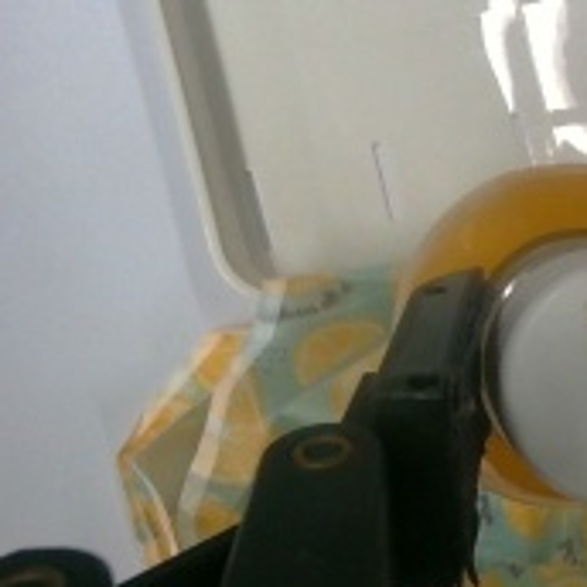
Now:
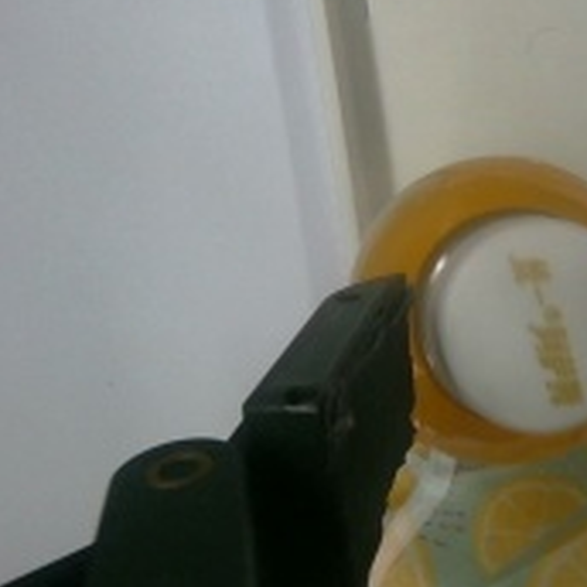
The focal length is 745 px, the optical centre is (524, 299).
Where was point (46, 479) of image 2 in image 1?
out of view
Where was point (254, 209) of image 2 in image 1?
[116, 147]
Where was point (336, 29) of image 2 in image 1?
out of view
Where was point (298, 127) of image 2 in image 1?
[148, 77]
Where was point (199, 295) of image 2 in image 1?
[75, 221]
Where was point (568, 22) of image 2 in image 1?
out of view
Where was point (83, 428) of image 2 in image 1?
out of view
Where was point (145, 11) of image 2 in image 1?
out of view
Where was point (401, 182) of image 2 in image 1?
[240, 116]
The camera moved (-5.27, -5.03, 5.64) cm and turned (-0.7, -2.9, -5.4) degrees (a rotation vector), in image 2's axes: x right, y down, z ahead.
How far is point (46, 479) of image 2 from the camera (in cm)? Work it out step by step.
Match in image 1: out of view, so can't triangulate
Depth ~ 24.6 cm
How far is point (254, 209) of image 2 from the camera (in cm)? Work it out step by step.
Match in image 1: (116, 147)
Lens distortion: small
With the camera's turn undone = (116, 147) rotated by (0.7, 2.9, 5.4) degrees = (179, 106)
Disparity in y = 106 - 209 = -103 px
Pixels from centre = 106 - 299 = -193 px
Depth = (focal length * move down - pixels from centre * move ahead) / disparity = (745 * (-5.03) - (-193) * 5.64) / (-103) = (-3747.35 - (-1088.52)) / (-103) = -2658.83 / (-103) = 25.8 cm
